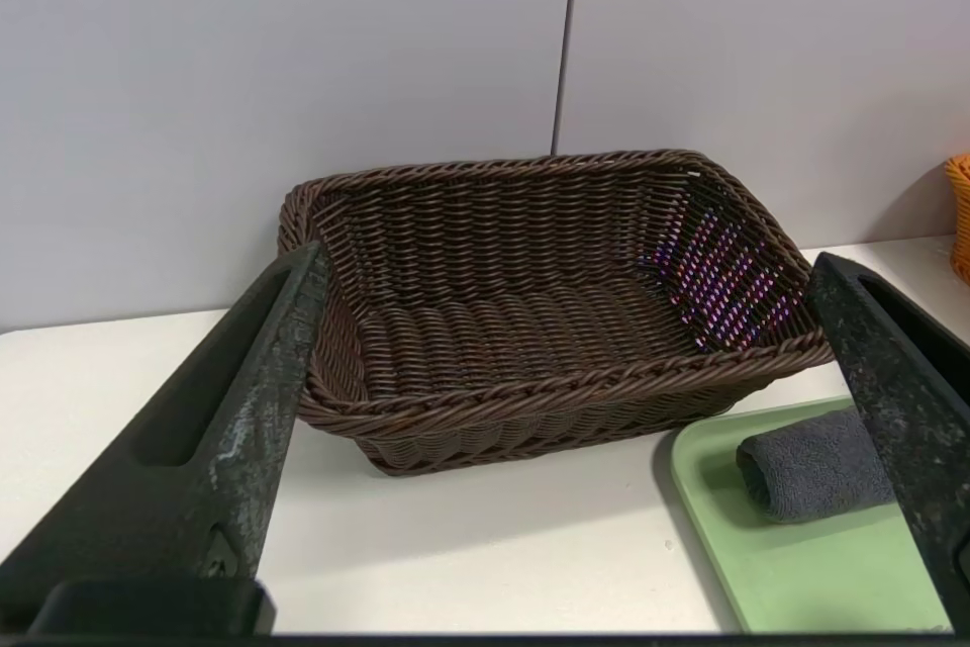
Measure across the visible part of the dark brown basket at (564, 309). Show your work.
True size ≈ 18.8 cm
Edge pixels: (536, 159), (572, 446)
Size in the image = √((572 − 536)² + (446 − 159)²) = 289 px
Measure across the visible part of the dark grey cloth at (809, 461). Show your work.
True size ≈ 5.0 cm
Edge pixels: (798, 421), (826, 515)
Size in the image = √((826 − 798)² + (515 − 421)²) = 98 px
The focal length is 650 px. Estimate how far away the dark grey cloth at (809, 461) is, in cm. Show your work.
Distance = focal length × true size / size in the image = 650 × 5.0 / 98 = 33.2 cm
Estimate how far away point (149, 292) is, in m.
0.45
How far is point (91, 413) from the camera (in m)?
0.40
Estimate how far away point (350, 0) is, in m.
0.35
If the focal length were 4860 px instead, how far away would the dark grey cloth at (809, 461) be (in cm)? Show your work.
Distance = focal length × true size / size in the image = 4860 × 5.0 / 98 = 248.0 cm
